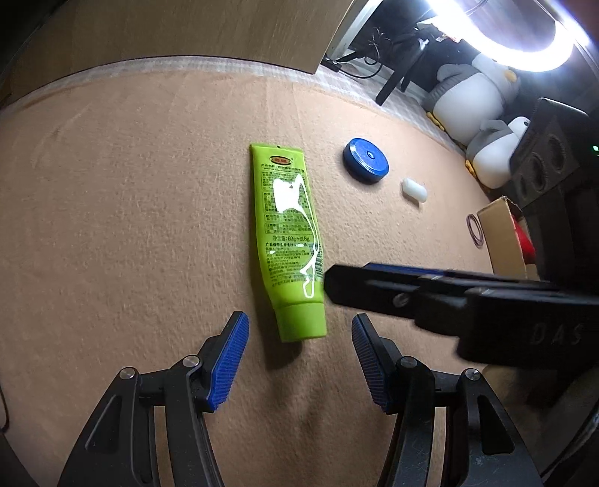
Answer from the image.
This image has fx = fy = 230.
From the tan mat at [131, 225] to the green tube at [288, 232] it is 10.5 cm.
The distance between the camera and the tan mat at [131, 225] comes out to 12.0 cm.
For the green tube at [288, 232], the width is 4.2 cm.
